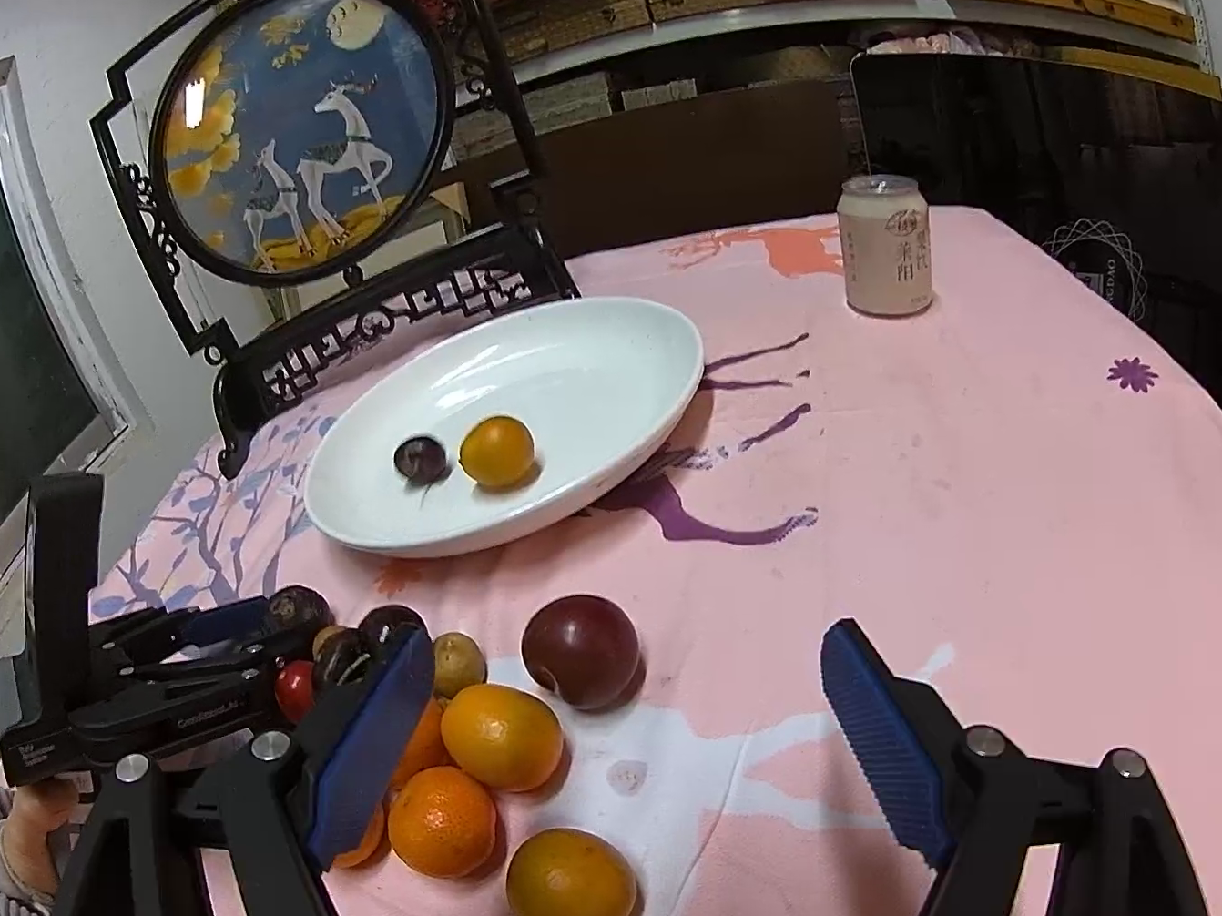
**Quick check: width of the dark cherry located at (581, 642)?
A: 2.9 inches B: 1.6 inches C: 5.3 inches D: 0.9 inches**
B

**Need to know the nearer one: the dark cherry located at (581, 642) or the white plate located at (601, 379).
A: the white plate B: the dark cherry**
B

